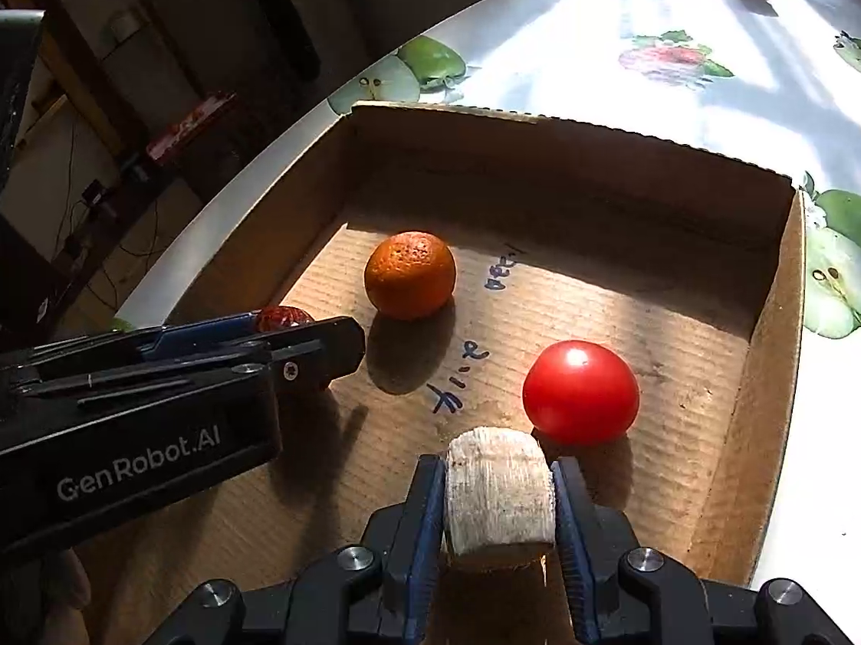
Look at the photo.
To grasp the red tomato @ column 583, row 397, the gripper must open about 3.2 centimetres.
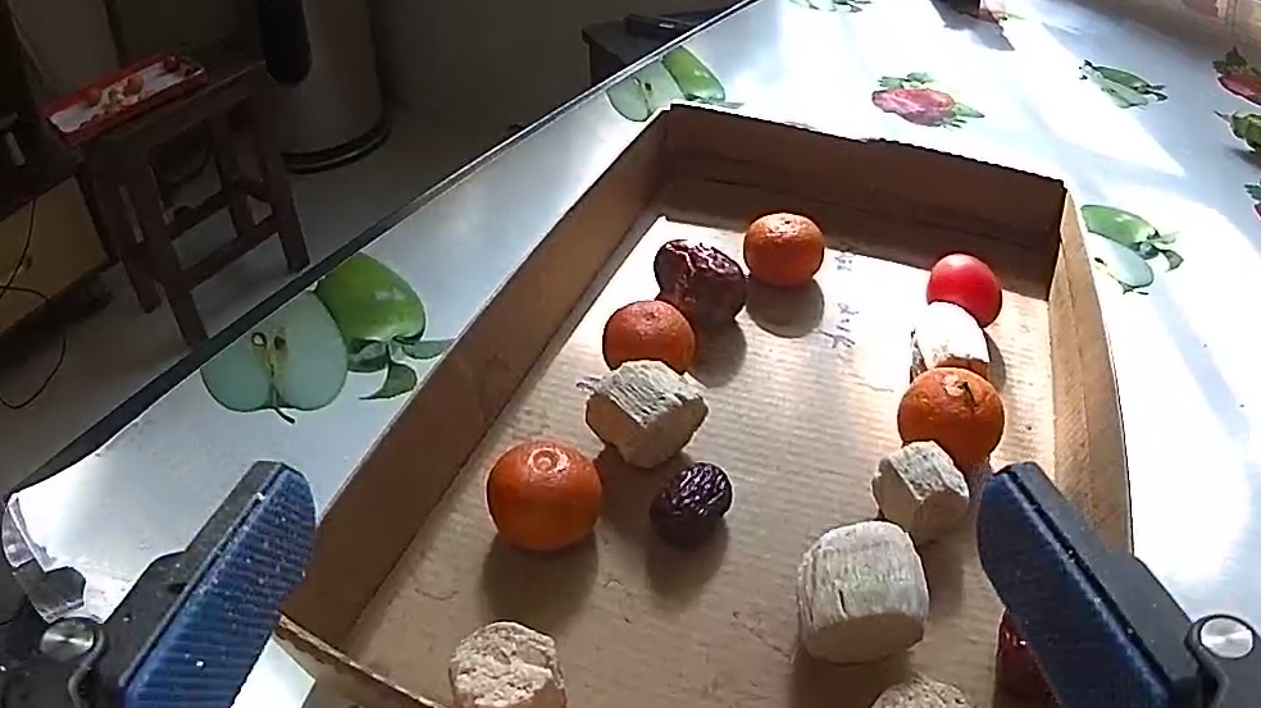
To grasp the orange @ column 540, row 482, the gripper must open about 3.3 centimetres.
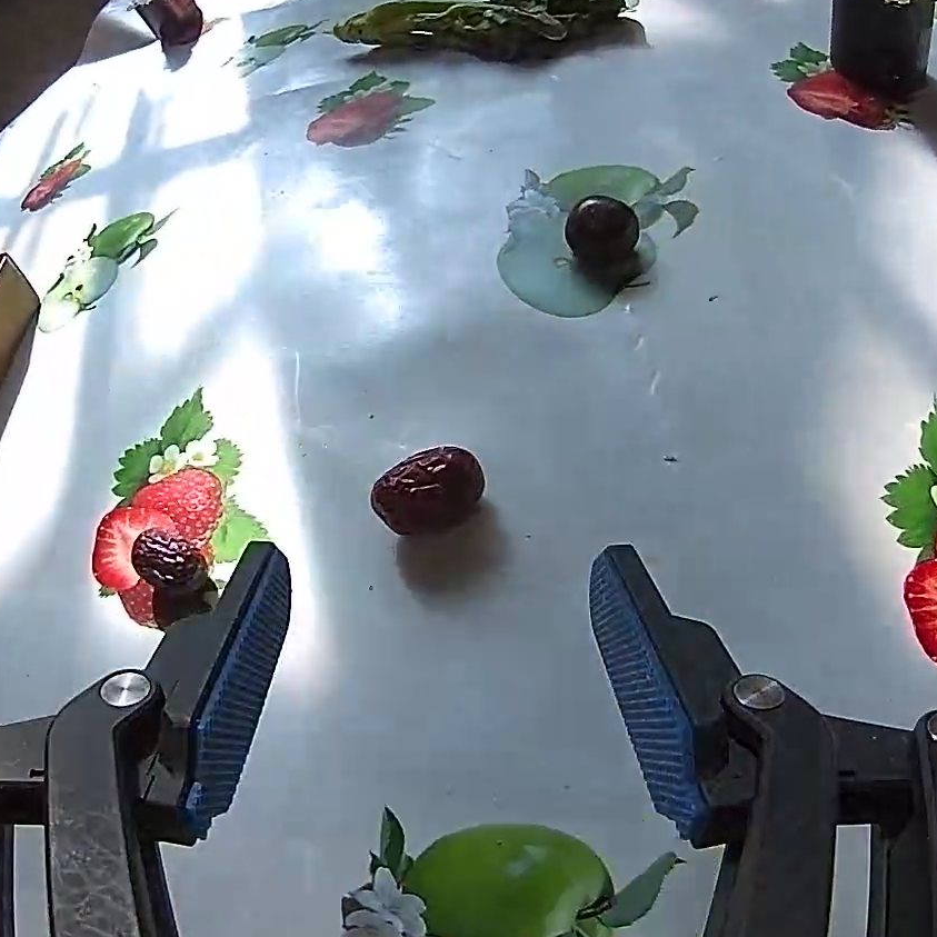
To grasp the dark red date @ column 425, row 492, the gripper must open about 2.2 centimetres.
